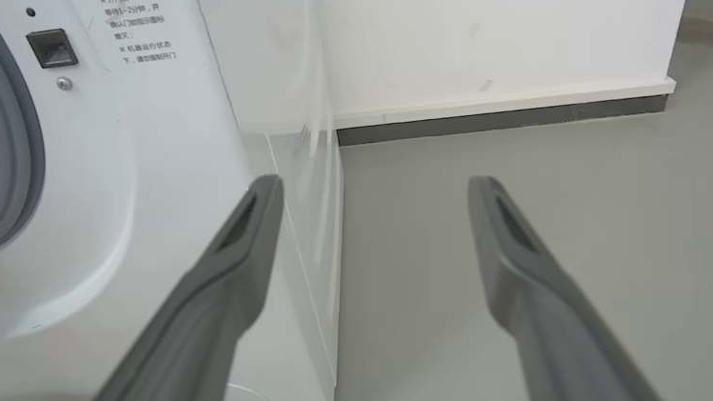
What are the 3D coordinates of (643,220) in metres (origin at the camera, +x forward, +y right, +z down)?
(0.732, 0.453, 0.031)

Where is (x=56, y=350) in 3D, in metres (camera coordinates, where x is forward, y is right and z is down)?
(0.445, -0.277, 0.138)

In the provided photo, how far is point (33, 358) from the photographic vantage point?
1.488 feet

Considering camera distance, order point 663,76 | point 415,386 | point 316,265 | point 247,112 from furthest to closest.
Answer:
1. point 663,76
2. point 415,386
3. point 316,265
4. point 247,112

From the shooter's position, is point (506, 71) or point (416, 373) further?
point (506, 71)

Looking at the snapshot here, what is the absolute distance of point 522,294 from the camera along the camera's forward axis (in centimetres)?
8.7

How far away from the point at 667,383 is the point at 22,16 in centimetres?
69.9

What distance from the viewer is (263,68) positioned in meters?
0.366

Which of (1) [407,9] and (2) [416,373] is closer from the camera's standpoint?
(2) [416,373]

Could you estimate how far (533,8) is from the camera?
0.804 metres

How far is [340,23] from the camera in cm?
84.1

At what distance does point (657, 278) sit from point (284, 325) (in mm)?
538

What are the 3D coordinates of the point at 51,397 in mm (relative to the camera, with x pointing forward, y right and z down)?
(502, -316, 204)

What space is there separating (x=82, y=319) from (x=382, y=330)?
14.77 inches

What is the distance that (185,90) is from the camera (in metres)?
0.269

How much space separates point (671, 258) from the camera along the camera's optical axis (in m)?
0.673

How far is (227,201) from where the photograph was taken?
0.325m

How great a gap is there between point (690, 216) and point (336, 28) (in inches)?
26.51

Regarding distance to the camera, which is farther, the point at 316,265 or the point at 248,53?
the point at 316,265

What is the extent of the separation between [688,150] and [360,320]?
0.680 m

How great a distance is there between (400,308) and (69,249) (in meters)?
0.435

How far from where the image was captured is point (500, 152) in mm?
917

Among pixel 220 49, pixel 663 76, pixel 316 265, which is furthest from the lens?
pixel 663 76
